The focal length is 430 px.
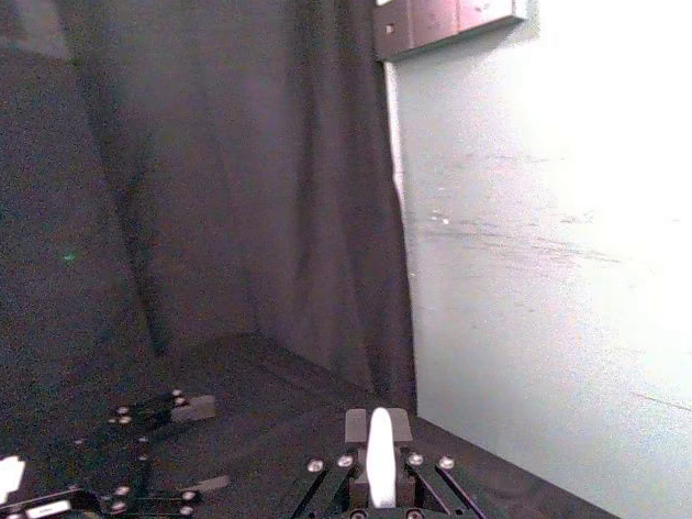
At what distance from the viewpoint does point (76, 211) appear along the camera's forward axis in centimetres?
65.2

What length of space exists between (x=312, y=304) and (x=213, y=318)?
0.192 metres

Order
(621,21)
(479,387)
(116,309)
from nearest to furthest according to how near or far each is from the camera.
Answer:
(621,21)
(116,309)
(479,387)

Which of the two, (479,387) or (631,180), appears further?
(479,387)

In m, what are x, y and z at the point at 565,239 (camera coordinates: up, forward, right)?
(0.030, 0.637, 0.324)

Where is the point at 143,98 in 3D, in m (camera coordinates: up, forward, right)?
(0.254, 0.677, -0.319)

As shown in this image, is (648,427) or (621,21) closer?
(621,21)

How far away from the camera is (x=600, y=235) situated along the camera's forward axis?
59.9cm

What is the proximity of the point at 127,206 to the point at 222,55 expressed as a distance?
0.957ft

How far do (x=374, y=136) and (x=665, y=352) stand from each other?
56.3cm

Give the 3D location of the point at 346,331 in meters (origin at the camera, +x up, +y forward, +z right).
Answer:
(-0.148, 0.893, 0.001)

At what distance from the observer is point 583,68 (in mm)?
569

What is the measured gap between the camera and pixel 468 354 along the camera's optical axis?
82.1cm

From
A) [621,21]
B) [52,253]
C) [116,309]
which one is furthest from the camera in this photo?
[116,309]

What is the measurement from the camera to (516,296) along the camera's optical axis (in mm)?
718

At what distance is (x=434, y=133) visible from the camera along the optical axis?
769mm

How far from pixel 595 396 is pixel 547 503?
34.7cm

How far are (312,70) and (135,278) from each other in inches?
18.72

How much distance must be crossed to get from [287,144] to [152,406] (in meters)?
0.548

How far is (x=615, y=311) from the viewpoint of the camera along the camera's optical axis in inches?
23.85

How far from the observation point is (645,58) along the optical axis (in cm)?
51.8

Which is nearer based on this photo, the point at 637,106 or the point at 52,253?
the point at 637,106

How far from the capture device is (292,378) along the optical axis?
64.4cm
